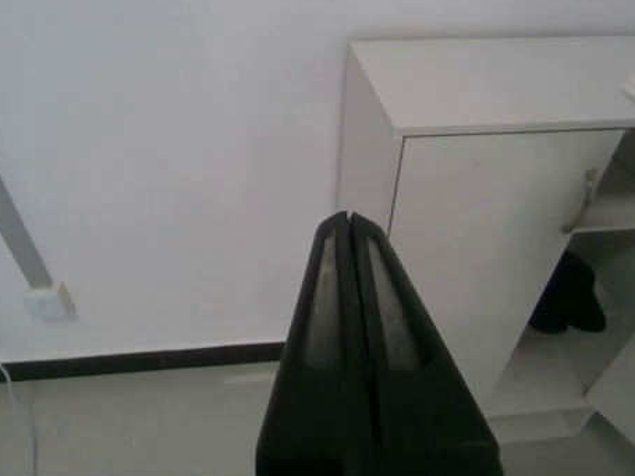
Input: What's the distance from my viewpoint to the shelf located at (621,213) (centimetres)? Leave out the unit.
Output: 61.3
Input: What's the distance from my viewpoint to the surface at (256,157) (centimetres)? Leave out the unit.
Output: 67.2
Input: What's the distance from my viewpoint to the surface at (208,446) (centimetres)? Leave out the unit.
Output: 86.1
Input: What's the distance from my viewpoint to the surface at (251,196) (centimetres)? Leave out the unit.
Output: 71.5
